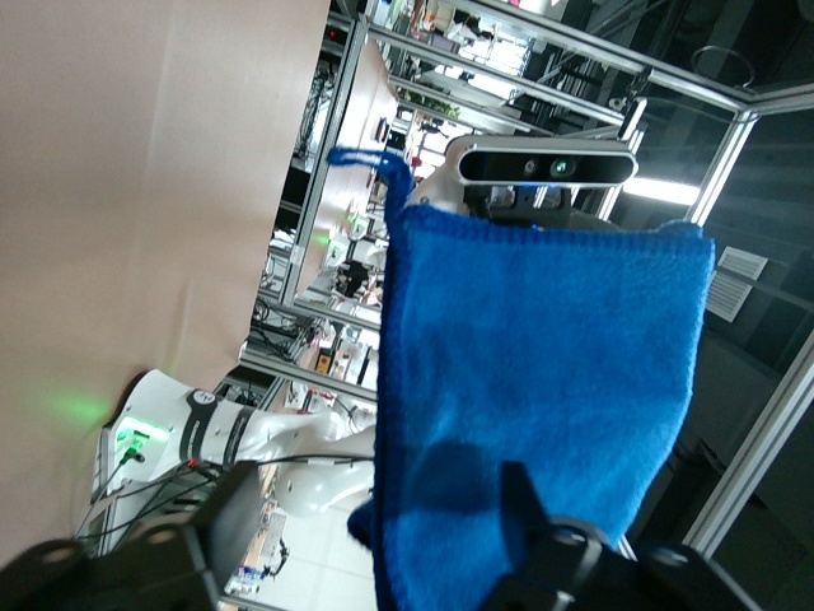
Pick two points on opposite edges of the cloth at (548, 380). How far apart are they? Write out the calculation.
Physical span ≈ 9.9 cm
Opposite edges: (379, 380), (691, 380)
Apparent span = 691 − 379 = 312 px
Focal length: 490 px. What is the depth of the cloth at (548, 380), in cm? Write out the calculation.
Depth = focal length × physical span ÷ apparent span = 490 × 9.9 ÷ 312 = 15.5 cm
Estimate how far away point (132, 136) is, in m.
0.623
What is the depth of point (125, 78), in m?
0.570
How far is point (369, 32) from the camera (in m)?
1.942
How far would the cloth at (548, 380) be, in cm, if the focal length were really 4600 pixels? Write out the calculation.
Depth = focal length × physical span ÷ apparent span = 4600 × 9.9 ÷ 312 = 146.0 cm
